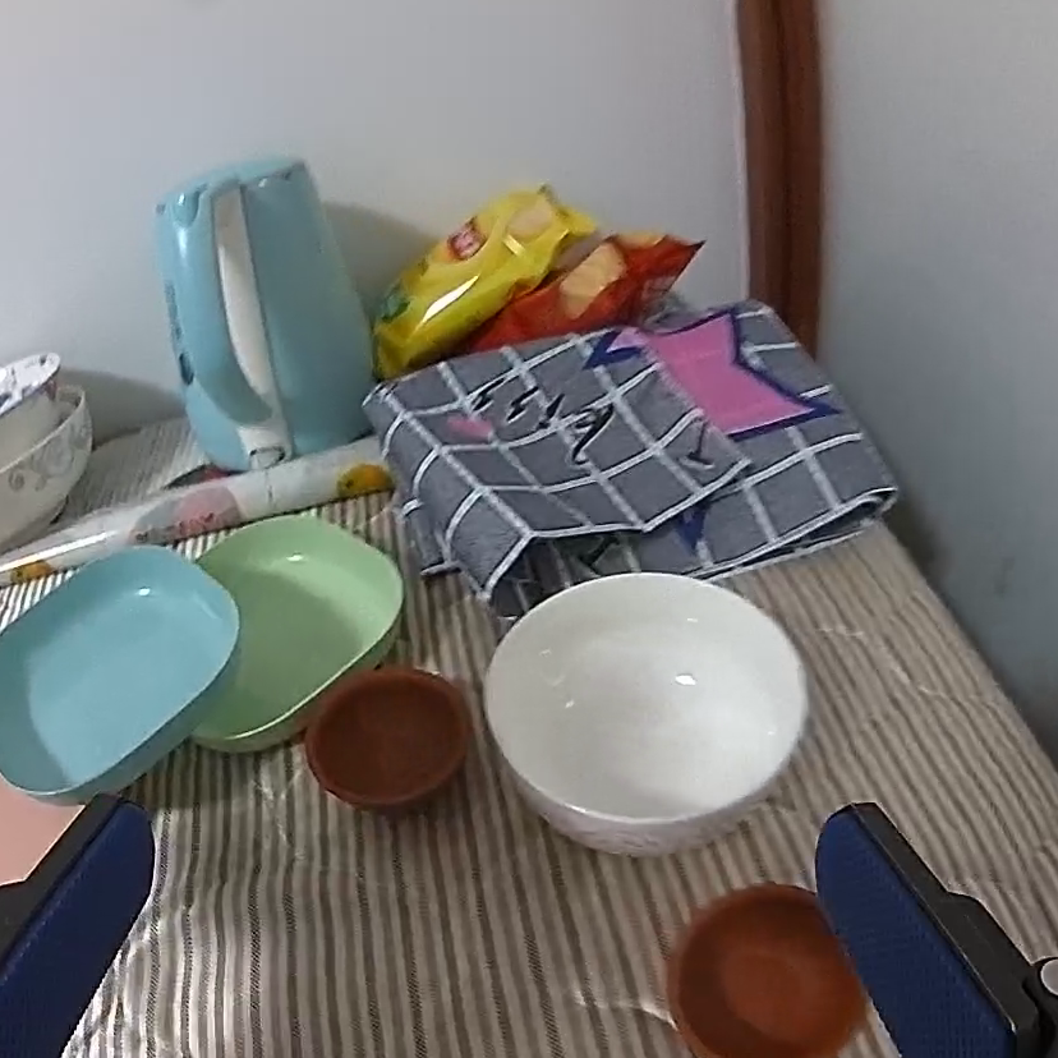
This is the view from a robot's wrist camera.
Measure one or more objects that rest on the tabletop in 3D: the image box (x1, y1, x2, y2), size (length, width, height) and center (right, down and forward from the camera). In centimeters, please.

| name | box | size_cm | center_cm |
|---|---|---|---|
| large white bowl | [484, 574, 810, 855] | [12.4, 12.1, 6.0] | [5.1, 8.2, 31.2] |
| small brown bowl | [305, 666, 471, 813] | [6.8, 6.7, 2.9] | [-6.0, 9.8, 33.4] |

